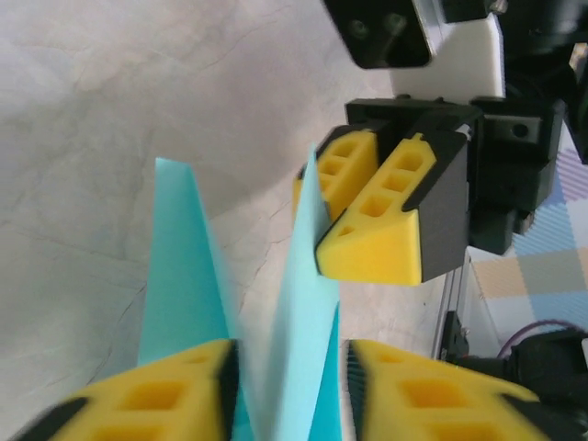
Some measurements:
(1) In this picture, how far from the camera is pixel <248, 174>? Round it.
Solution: 22 centimeters
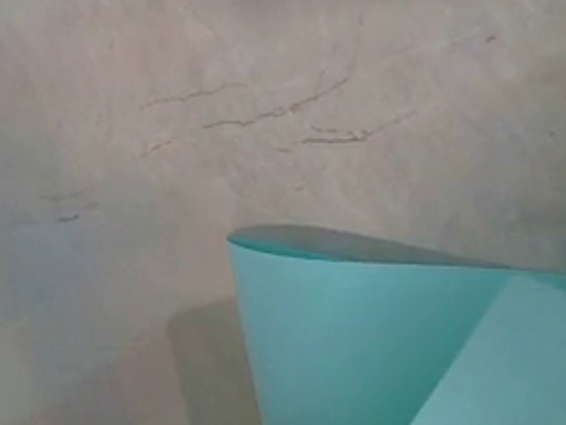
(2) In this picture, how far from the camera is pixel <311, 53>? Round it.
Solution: 11 centimeters
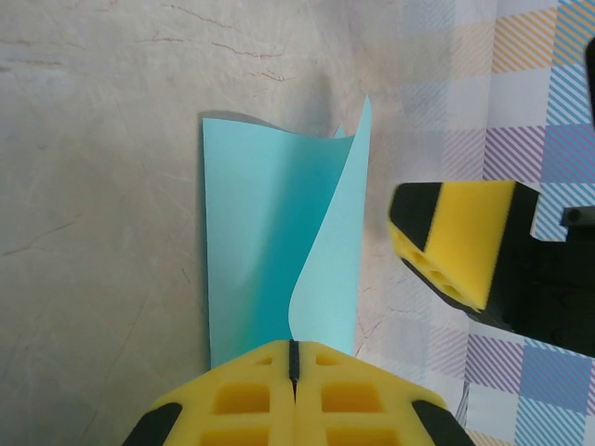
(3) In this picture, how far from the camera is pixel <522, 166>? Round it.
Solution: 58 centimeters
